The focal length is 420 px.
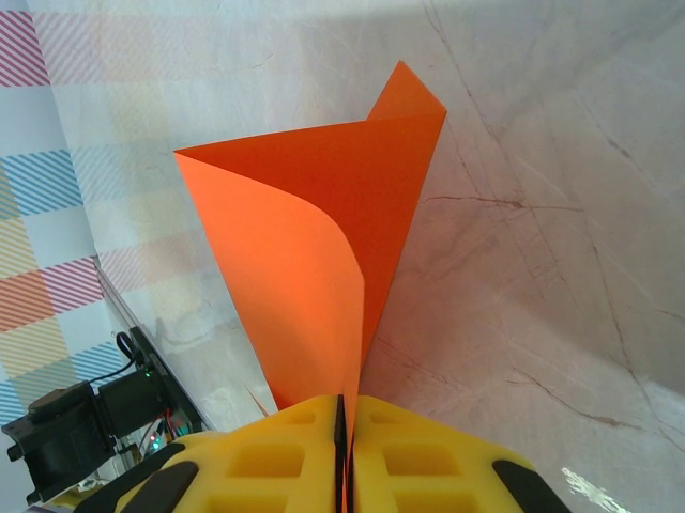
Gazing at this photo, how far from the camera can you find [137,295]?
0.48m

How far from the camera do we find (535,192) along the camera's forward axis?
0.09 m

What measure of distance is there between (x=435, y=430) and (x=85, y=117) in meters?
0.48

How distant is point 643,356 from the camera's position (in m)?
0.09

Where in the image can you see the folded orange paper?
(310, 246)

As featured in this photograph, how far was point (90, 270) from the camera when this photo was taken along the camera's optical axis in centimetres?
69.9

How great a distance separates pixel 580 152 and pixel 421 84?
0.04 m

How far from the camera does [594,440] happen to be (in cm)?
9.9

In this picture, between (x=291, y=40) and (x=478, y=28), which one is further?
(x=291, y=40)

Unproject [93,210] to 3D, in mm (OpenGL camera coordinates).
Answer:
(-321, 63, -550)

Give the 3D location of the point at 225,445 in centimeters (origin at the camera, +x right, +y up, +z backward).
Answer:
(-1.8, -3.0, -6.8)

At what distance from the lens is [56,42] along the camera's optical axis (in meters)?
0.43

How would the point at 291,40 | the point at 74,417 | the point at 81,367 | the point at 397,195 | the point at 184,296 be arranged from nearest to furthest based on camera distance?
the point at 397,195
the point at 291,40
the point at 184,296
the point at 74,417
the point at 81,367

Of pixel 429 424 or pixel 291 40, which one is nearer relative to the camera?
pixel 429 424

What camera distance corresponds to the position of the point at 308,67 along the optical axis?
140 millimetres

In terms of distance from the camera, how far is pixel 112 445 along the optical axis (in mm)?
433

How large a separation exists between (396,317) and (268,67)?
10.4 cm

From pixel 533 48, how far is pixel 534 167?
24 millimetres
